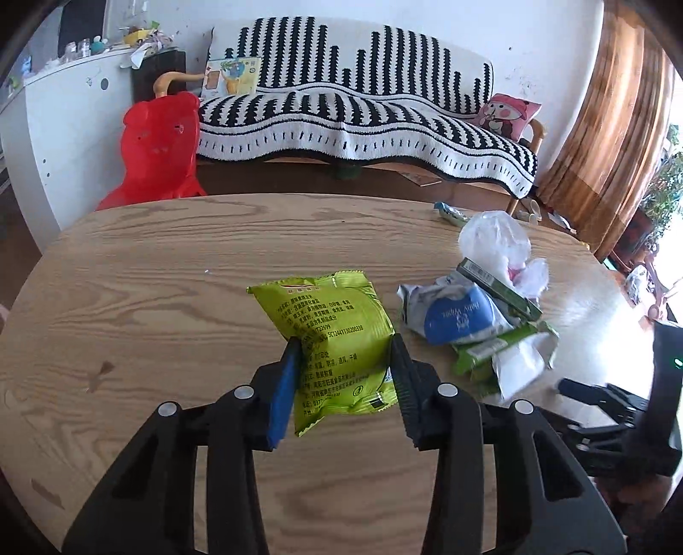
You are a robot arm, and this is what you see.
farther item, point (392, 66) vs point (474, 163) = Point (392, 66)
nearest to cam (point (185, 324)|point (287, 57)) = Point (185, 324)
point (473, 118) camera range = 43.9 inches
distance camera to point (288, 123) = 29.4 inches
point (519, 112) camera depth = 32.9 inches
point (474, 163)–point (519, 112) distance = 18.2 inches
